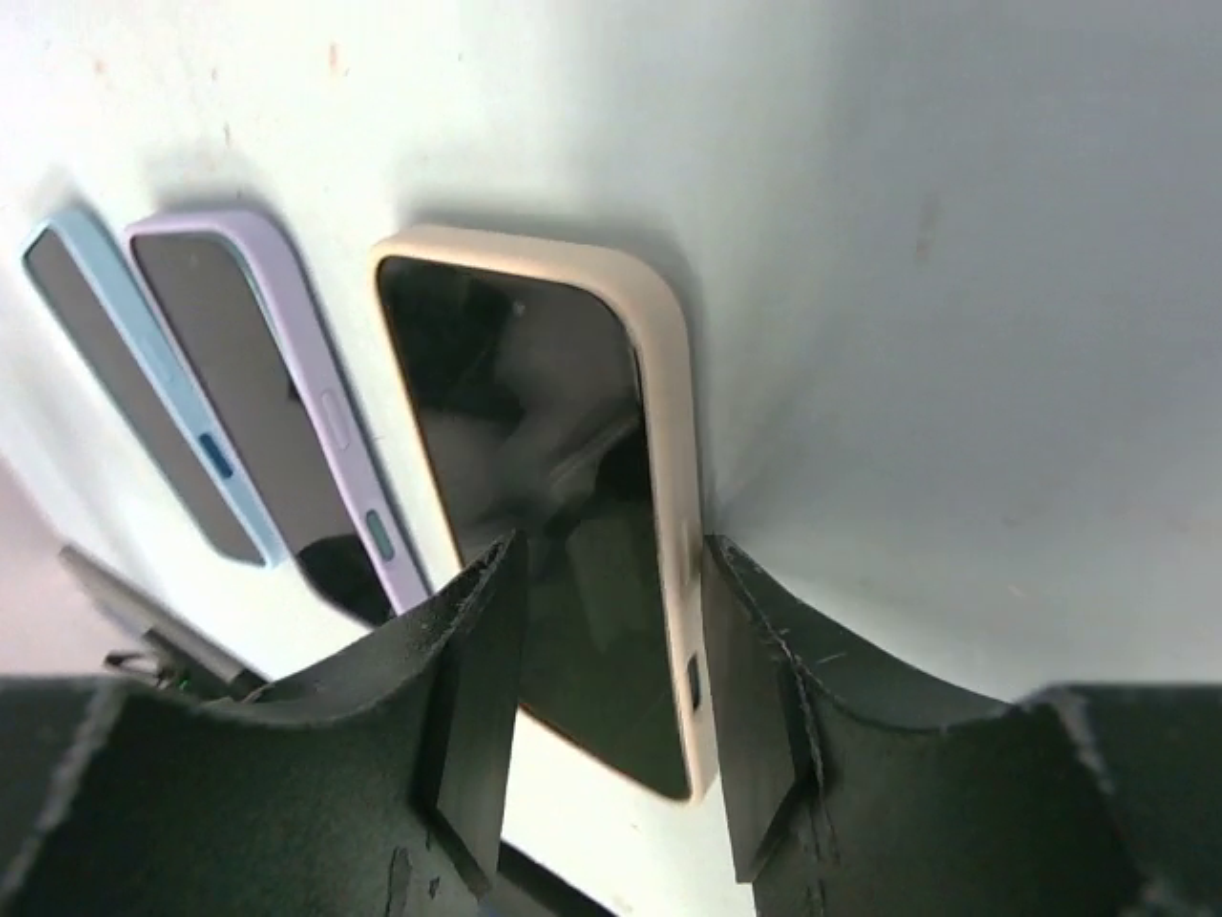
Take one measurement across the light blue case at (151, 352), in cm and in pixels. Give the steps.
Actual size: about 11.6 cm
Opposite edges: (48, 217), (257, 491)
Size in pixels = sqrt((257 - 48)^2 + (491 - 217)^2) = 345 px
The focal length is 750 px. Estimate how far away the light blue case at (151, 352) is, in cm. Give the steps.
Depth = focal length * actual size / size in pixels = 750 * 11.6 / 345 = 25.2 cm
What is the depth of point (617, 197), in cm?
12.1
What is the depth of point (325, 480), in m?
0.225
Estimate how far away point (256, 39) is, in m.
0.157
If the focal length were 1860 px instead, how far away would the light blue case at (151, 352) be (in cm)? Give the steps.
Depth = focal length * actual size / size in pixels = 1860 * 11.6 / 345 = 62.5 cm
